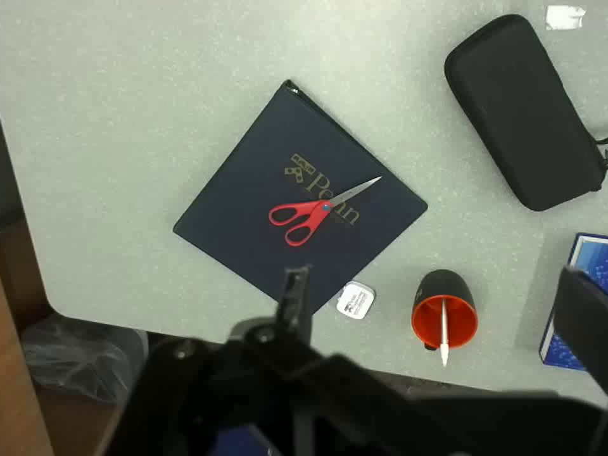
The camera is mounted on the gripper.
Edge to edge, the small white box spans 5 centimetres.
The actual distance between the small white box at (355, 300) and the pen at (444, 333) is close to 15 centimetres.
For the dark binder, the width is 26 centimetres.
